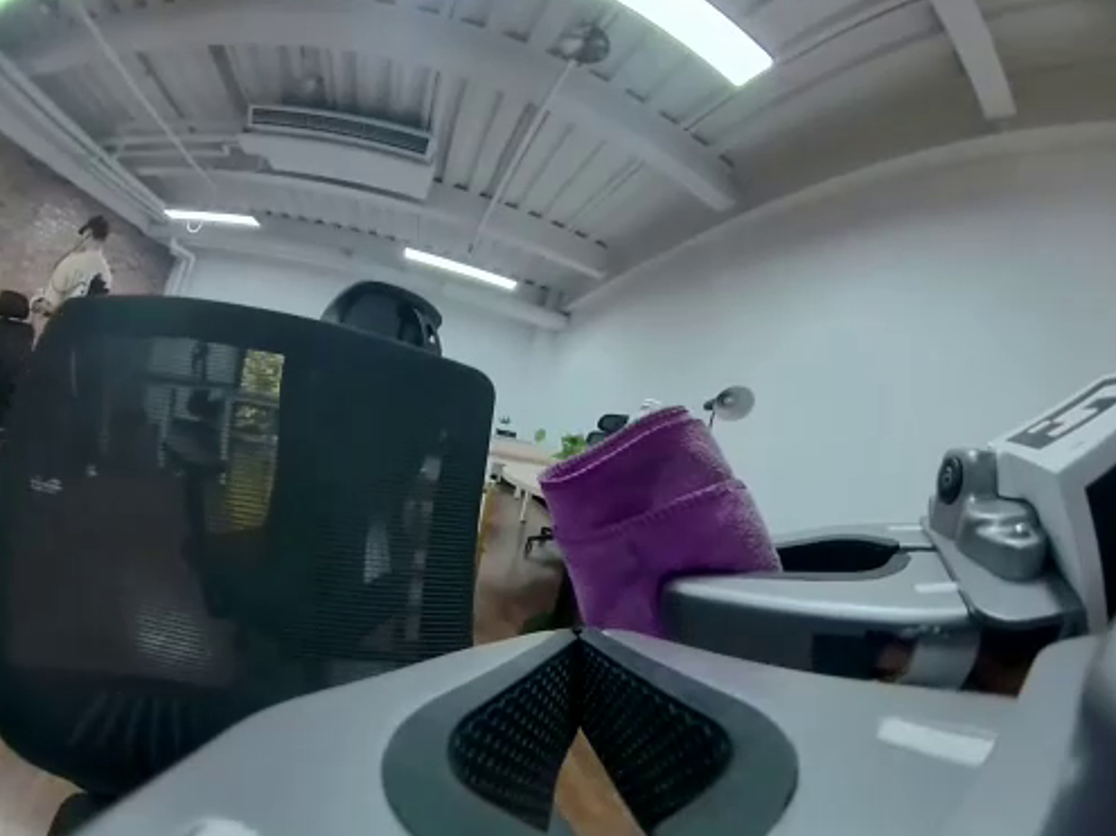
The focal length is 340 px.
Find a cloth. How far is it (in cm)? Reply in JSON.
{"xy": [650, 523], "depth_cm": 12.7}
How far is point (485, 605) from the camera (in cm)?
162.3
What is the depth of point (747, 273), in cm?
185.1
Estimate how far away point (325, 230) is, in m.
3.155
